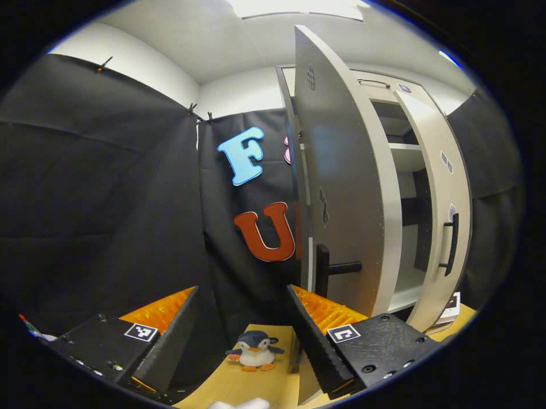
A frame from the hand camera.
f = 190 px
Seen from the camera, the spot at 219,333 lies at a depth of eight hundred twenty-five millimetres.
Along the camera's viewing axis, the spot at 208,249 is nine hundred five millimetres out.
Between the spot at 295,151 and the spot at 389,117, the one lying at greater depth is the spot at 389,117.
Depth comparison of the spot at 243,272 and the spot at 143,174: the farther is the spot at 243,272.
The spot at 158,272 appears at a camera distance of five hundred eighty-five millimetres.
The straight-line distance between the spot at 143,174 and the spot at 208,249 is five hundred forty-eight millimetres.
